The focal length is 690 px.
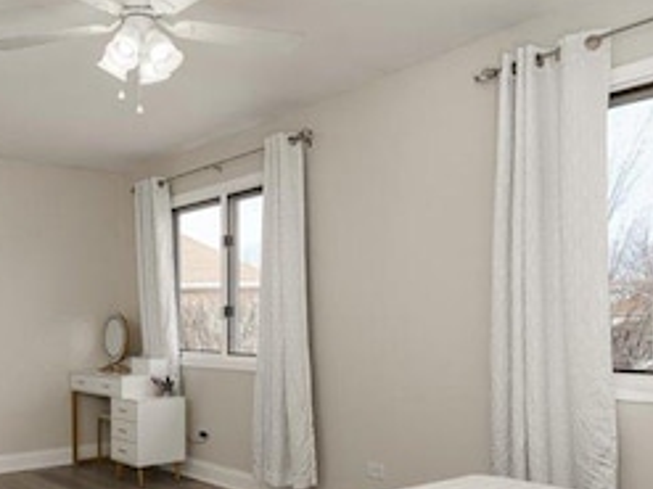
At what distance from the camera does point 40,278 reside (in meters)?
5.47

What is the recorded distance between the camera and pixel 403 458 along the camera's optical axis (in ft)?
12.1

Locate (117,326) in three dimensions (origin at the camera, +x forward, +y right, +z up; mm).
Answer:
(5690, -1810, -722)

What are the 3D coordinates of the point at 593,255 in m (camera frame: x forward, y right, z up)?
(2.94, 1.06, -0.07)

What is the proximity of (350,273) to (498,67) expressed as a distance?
1.34 m

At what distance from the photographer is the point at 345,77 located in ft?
13.2

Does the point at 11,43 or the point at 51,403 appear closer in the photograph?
the point at 11,43

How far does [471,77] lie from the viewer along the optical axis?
3.57 m

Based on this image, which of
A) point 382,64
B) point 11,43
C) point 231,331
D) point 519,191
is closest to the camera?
point 11,43

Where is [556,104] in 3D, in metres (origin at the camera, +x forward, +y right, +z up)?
(3.17, 0.96, 0.57)

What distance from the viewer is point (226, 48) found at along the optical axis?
3556mm

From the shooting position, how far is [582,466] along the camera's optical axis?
2856 millimetres

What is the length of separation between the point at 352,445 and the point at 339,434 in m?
0.12

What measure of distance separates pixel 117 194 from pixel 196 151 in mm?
1173

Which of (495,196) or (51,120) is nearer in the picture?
(495,196)

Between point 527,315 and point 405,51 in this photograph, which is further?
point 405,51

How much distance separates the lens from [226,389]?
16.0ft

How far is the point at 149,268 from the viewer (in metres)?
5.42

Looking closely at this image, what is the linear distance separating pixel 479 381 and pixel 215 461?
2.36 m

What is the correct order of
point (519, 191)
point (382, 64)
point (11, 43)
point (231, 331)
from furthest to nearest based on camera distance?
point (231, 331) > point (382, 64) > point (519, 191) > point (11, 43)

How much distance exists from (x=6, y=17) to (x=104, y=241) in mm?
3072

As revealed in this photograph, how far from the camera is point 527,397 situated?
3012 mm

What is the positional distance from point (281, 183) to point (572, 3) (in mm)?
1872
